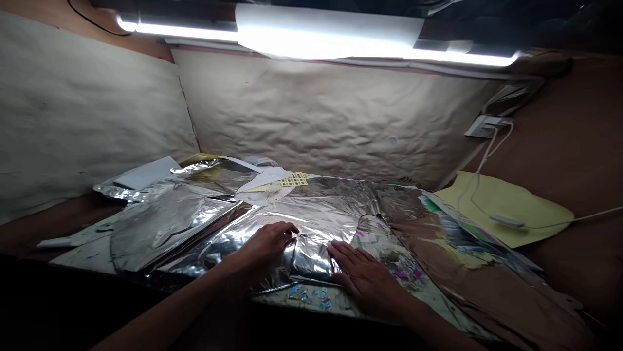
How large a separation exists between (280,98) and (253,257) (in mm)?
629

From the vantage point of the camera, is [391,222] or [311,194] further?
[311,194]

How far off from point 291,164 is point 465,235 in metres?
0.714

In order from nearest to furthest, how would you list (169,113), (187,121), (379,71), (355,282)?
(355,282) → (379,71) → (169,113) → (187,121)

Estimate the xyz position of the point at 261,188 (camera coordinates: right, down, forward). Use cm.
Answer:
(-16.6, 6.5, 58.6)

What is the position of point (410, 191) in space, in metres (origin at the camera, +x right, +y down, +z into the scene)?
(0.494, 0.100, 0.710)

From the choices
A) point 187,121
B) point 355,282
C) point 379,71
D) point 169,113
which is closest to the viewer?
point 355,282

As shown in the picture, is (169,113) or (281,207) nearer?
(281,207)

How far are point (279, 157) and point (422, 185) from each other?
0.711 metres

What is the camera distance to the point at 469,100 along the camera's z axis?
48.3 cm

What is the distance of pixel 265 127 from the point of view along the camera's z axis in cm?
63.5

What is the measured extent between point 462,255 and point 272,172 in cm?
71.7

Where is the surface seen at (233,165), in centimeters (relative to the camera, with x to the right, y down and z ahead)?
(-33.1, -5.9, 71.1)

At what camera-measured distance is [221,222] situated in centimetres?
40.3

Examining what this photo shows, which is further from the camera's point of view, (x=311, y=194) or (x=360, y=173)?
(x=360, y=173)

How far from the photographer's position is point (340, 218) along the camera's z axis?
479 millimetres

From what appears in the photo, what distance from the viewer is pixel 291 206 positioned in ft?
1.681

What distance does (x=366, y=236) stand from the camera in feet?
1.404

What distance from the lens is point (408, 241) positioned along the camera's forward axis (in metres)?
0.422

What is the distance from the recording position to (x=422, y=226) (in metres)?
0.498

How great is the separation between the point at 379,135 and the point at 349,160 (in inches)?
6.81

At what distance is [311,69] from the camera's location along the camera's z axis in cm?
48.3

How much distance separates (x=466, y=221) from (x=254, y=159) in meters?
0.856
